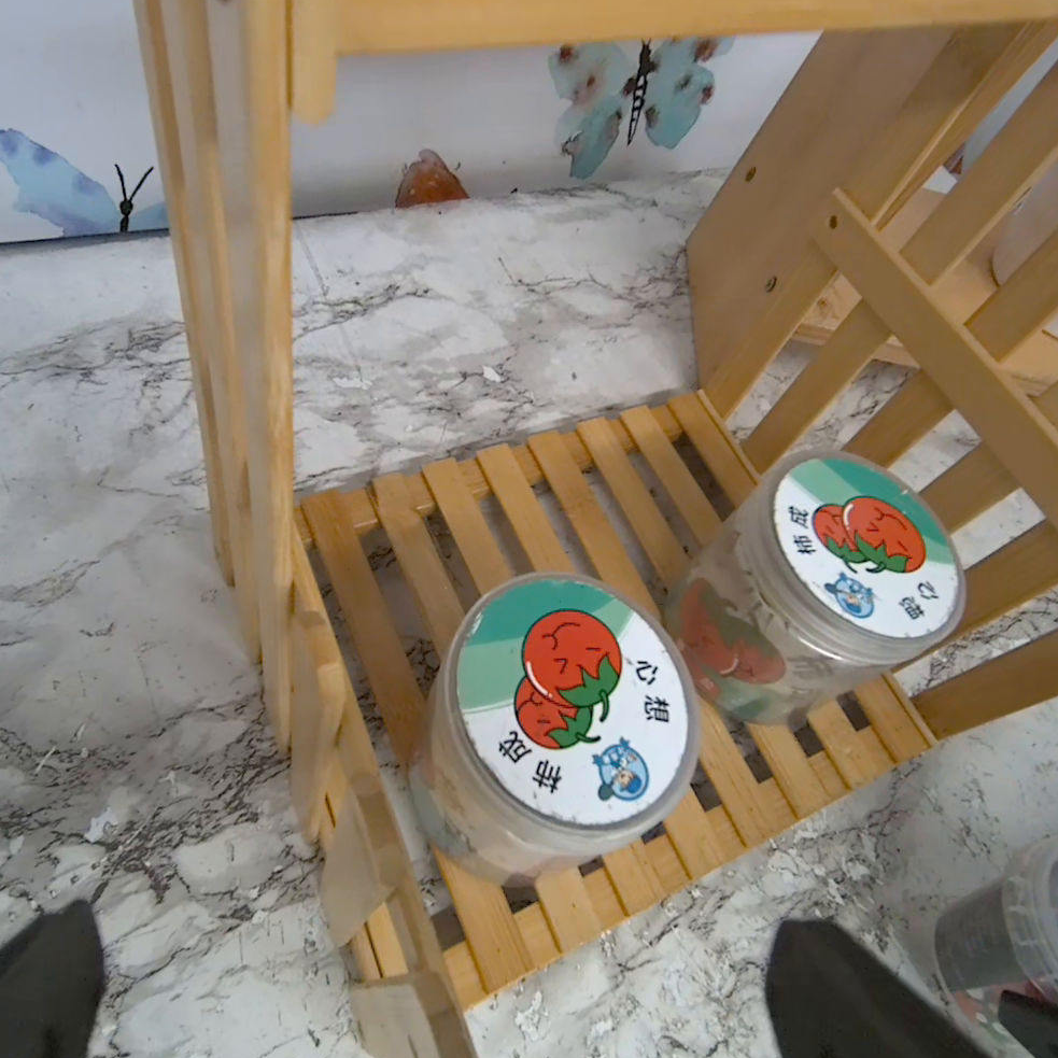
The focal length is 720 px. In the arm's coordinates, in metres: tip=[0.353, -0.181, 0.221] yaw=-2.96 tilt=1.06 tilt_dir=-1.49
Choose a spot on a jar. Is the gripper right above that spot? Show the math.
Jar: pixel (554, 763)
Going straight down, the gripper lands at: (331, 1012)
Offset right in the picture ≈ 0.055 m
Offset up in the picture ≈ 0.055 m
Picture right, in the arm's axes = (cos(yaw), sin(yaw)) = (cos(-2.96), sin(-2.96)) = (-0.984, -0.181)
Picture up, in the arm's axes = (-sin(yaw), cos(yaw)) = (0.181, -0.984)
Move = offset right × picture right + offset up × picture up = 0.055 × (-0.984, -0.181) + 0.055 × (0.181, -0.984) = (-0.044, -0.064) m
Target = tip + move = (0.353, -0.181) + (-0.044, -0.064) = (0.309, -0.245) m
Distance to move = √((-0.044)² + (-0.064)²) = 0.078 m
Lined up (within 0.02 m)? 0.078 ≥ 0.02, so no
